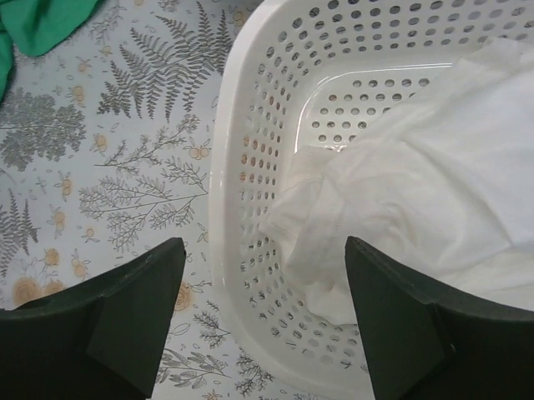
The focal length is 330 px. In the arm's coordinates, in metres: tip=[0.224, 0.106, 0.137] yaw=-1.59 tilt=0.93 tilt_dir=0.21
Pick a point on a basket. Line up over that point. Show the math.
Basket: at (315, 68)
Spot straight below the gripper: (302, 233)
Error right in the image ~ 0.008 m
Error up in the image ~ 0.123 m
Image right, in the arm's axes = (cos(yaw), sin(yaw)) = (cos(-1.59), sin(-1.59)) = (-0.019, -1.000)
Image up, in the arm's axes = (-sin(yaw), cos(yaw)) = (1.000, -0.019)
Move = error right * image right + error up * image up = 0.008 * (-0.019, -1.000) + 0.123 * (1.000, -0.019) = (0.123, -0.010) m
Target = tip + move = (0.224, 0.106) + (0.123, -0.010) = (0.347, 0.096) m
Length of the move = sqrt(0.123**2 + (-0.010)**2) = 0.123 m
Already lined up (within 0.02 m)? 0.123 >= 0.02, so no
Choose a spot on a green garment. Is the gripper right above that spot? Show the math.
Green garment: at (36, 25)
Spot straight below the gripper: (302, 233)
Error right in the image ~ -0.280 m
Error up in the image ~ 0.208 m
Image right, in the arm's axes = (cos(yaw), sin(yaw)) = (cos(-1.59), sin(-1.59)) = (-0.019, -1.000)
Image up, in the arm's axes = (-sin(yaw), cos(yaw)) = (1.000, -0.019)
Move = error right * image right + error up * image up = -0.280 * (-0.019, -1.000) + 0.208 * (1.000, -0.019) = (0.213, 0.276) m
Target = tip + move = (0.224, 0.106) + (0.213, 0.276) = (0.437, 0.382) m
Length of the move = sqrt(0.213**2 + 0.276**2) = 0.349 m
Lined up (within 0.02 m)? 0.349 >= 0.02, so no
